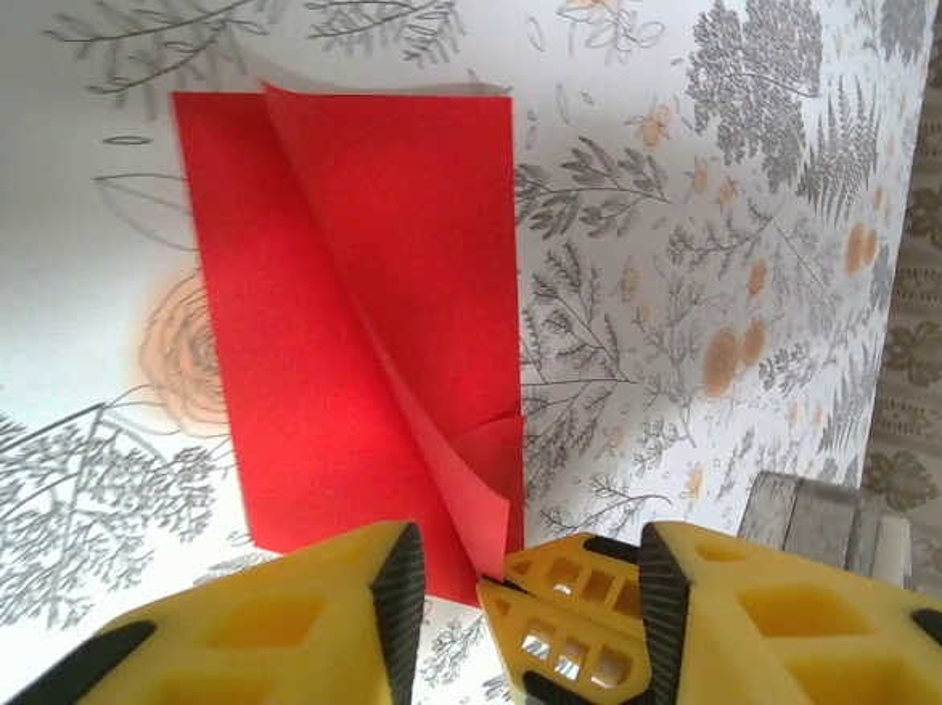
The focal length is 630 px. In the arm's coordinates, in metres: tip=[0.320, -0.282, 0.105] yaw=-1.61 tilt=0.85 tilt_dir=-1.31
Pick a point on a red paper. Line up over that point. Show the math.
Red paper: at (356, 214)
Where the gripper would land: (260, 409)
Error right in the image: about 0.029 m
Error up in the image: about 0.046 m
Image right, in the arm's axes = (cos(yaw), sin(yaw)) = (cos(-1.61), sin(-1.61)) = (-0.039, -0.999)
Image up, in the arm's axes = (-sin(yaw), cos(yaw)) = (0.999, -0.039)
Move = error right * image right + error up * image up = 0.029 * (-0.039, -0.999) + 0.046 * (0.999, -0.039) = (0.045, -0.031) m
Target = tip + move = (0.320, -0.282) + (0.045, -0.031) = (0.365, -0.313) m
Distance to move = sqrt(0.045^2 + (-0.031)^2) = 0.055 m
Already lined up (within 0.02 m)? 0.055 >= 0.02, so no
